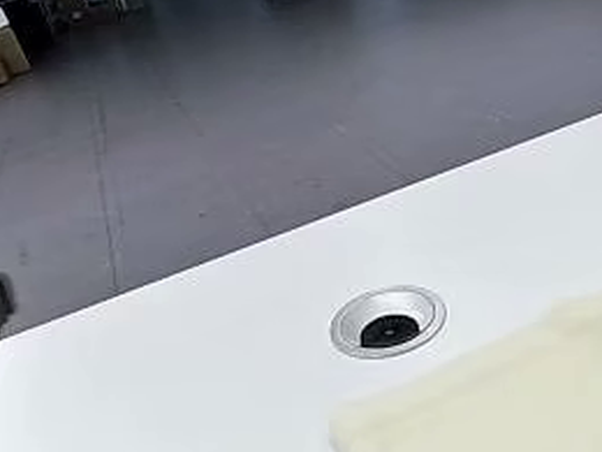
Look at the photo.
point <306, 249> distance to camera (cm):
47
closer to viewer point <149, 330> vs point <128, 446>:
point <128, 446>
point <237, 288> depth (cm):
45
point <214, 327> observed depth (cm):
41
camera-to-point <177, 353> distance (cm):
40
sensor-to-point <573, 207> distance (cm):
42
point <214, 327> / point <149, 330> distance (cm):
4
